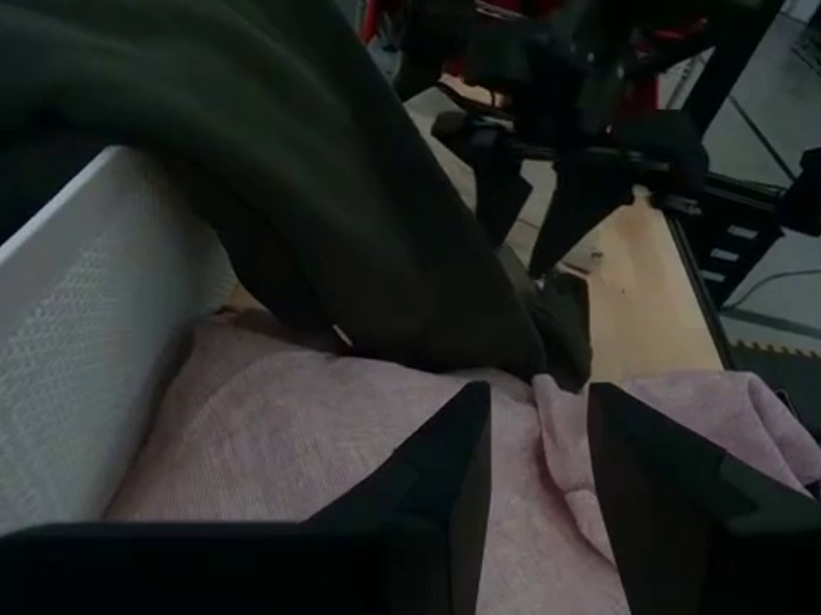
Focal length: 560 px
You're trying to reach the dark cloth at pixel (231, 84). Move left or right? -> The dark cloth at pixel (231, 84)? left.
How far left or right should I steer the arm to line up with the pink cloth at pixel (288, 417) (cm)? -> Something like 10.4 centimeters to the left.
What distance is the dark cloth at pixel (231, 84) from the camera at (cm)? -> Looks like 21.5 centimeters.
